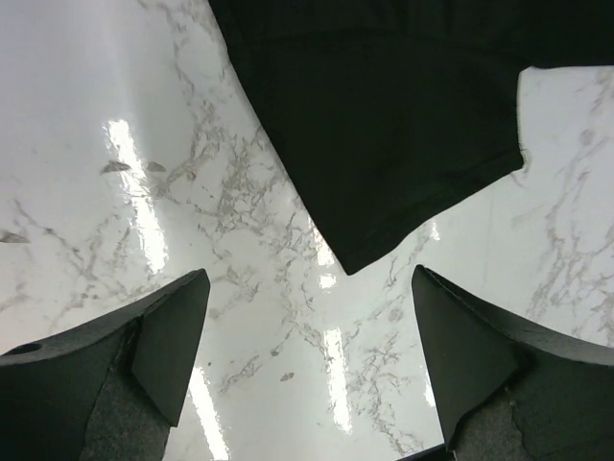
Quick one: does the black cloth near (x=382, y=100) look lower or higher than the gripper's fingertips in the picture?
Higher
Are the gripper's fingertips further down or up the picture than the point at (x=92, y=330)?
Up
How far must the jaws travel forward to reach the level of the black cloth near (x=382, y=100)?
About 0.115 meters
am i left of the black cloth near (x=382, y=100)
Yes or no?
Yes
